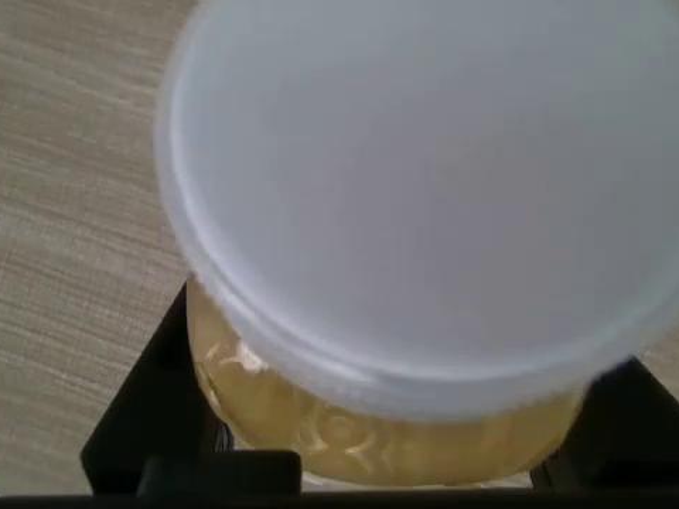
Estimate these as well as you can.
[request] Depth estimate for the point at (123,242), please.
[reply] 21.3 cm.
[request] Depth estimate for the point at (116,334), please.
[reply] 21.2 cm.
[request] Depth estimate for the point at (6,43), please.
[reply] 22.0 cm.
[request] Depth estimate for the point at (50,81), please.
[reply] 21.8 cm.
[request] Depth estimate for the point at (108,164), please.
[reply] 21.5 cm.
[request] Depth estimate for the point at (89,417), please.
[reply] 21.2 cm.
